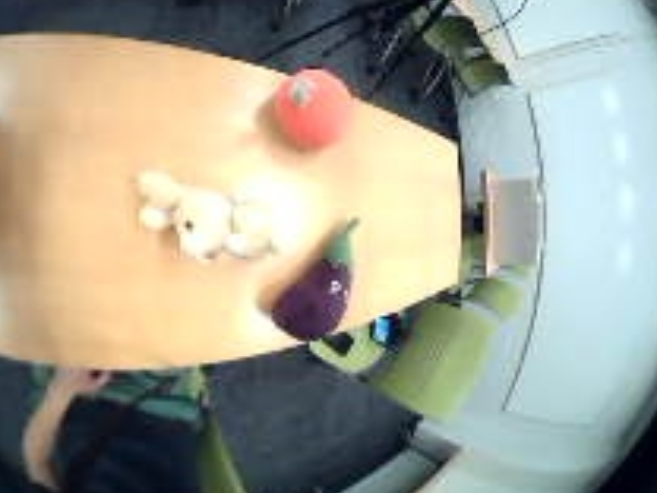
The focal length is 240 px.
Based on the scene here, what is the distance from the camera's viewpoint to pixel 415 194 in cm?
58.9

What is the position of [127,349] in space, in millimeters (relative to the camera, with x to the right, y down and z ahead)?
(-267, 155, 244)

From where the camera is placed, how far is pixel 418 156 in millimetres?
590

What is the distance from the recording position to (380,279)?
0.536m

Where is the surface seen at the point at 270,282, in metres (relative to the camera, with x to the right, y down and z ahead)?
(-0.090, 0.058, 0.365)

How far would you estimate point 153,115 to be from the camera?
0.728ft

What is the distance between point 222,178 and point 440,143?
654 mm

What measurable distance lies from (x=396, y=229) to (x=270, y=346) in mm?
365

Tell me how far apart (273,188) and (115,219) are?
0.227 metres

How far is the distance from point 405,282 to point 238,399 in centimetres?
122.1

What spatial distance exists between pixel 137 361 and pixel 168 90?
0.390m

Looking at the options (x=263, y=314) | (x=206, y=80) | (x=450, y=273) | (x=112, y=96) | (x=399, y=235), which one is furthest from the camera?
(x=450, y=273)

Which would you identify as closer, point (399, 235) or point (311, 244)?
point (311, 244)

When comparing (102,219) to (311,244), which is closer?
(102,219)

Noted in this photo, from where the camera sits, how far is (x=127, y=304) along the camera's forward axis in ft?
0.784

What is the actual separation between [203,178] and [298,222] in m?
0.163

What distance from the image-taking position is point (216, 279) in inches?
12.31

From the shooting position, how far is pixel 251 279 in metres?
0.347

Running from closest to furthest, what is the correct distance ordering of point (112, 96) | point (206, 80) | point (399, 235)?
point (112, 96)
point (206, 80)
point (399, 235)

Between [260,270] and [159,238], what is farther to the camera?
[260,270]

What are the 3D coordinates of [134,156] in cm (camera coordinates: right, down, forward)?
(-23.7, -10.9, 21.8)

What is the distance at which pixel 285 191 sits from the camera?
0.362 metres

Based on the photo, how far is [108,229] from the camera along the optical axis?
212mm
